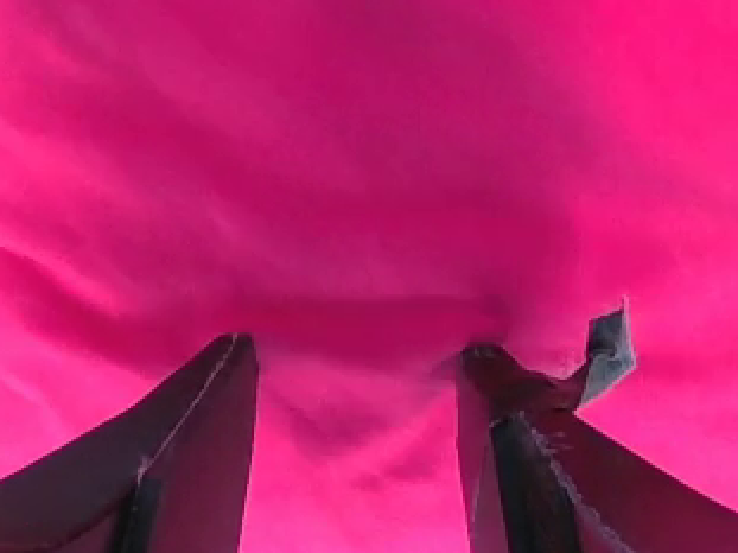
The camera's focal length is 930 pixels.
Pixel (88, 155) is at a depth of five inches.
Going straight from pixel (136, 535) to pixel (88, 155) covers three inches.
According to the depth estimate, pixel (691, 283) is five inches from the camera.
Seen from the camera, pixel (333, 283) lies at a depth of six inches.
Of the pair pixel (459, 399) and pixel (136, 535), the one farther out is pixel (459, 399).
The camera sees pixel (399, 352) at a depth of six inches.
